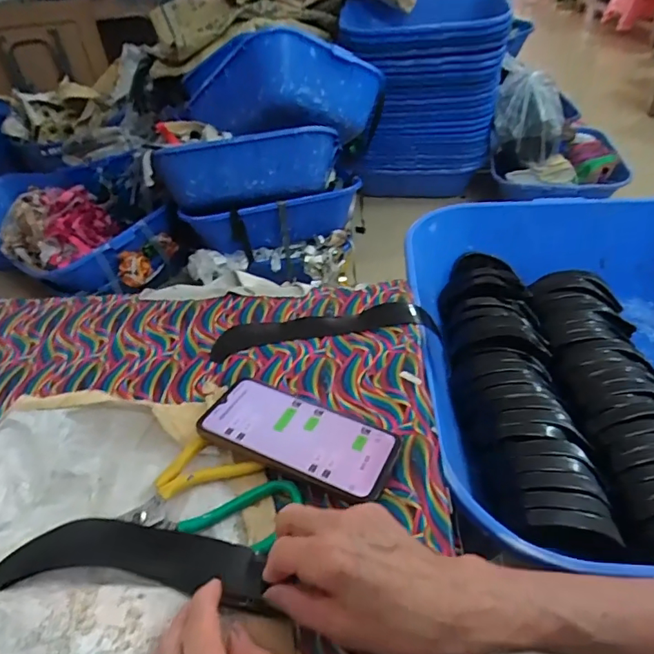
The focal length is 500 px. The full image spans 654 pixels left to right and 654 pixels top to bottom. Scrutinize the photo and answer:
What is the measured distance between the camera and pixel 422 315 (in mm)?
556

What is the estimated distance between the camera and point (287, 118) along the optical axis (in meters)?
1.642

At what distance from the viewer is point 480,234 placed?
85.1 cm

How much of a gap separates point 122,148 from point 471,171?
157.3 centimetres

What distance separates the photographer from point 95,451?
418 mm

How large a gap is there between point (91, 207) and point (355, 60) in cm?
103.8

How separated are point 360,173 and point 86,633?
2073 millimetres

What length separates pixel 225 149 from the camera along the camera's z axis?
1520 millimetres

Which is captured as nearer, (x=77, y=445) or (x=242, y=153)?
(x=77, y=445)

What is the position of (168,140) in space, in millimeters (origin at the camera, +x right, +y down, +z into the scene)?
(-495, -579, 1550)

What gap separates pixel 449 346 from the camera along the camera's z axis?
0.737 metres

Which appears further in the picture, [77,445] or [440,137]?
[440,137]

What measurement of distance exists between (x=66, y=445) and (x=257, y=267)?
1.261 m

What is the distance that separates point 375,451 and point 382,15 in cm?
222.7

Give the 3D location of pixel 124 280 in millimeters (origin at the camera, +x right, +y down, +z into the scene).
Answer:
(-682, -156, 1679)

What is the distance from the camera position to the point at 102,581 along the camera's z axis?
0.342m

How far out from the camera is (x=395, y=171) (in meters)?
2.174

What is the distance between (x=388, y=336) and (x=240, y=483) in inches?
8.82

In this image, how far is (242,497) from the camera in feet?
1.257

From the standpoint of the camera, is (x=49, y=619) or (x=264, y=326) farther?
(x=264, y=326)

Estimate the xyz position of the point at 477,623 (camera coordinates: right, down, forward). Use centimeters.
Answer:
(8.0, 15.7, 26.4)

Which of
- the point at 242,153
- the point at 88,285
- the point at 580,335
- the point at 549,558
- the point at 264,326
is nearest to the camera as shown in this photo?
the point at 549,558

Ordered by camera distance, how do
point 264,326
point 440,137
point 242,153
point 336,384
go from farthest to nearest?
point 440,137
point 242,153
point 264,326
point 336,384
